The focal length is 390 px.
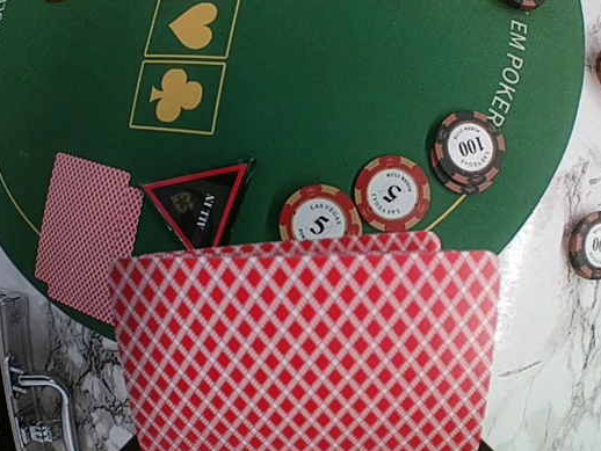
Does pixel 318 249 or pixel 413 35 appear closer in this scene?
pixel 318 249

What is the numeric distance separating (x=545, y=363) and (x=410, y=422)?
0.202 m

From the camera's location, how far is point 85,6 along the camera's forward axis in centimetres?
21.7

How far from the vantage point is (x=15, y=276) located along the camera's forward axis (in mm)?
234

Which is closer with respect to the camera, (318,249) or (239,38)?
(318,249)

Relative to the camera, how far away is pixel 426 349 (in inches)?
2.16

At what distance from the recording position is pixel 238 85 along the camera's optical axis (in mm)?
208

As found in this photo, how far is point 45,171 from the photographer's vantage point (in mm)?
225

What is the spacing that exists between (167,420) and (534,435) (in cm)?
24.9

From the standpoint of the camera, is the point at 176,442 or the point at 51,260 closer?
the point at 176,442

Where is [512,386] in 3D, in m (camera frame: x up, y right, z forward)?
(-0.099, 0.129, 0.202)

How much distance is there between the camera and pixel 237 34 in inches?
8.12

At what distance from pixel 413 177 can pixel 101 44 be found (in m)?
0.213

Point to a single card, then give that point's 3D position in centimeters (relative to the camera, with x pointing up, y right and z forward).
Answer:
(88,231), at (-0.4, -13.3, 22.2)

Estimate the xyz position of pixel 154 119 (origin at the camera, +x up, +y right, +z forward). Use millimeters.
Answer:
(62, -86, 214)

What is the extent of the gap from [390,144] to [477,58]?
7.4 centimetres

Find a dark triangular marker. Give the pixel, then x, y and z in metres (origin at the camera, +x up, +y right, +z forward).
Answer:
(201,199), at (0.013, -0.053, 0.203)

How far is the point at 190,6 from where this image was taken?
208 mm

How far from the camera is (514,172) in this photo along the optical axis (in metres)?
0.194
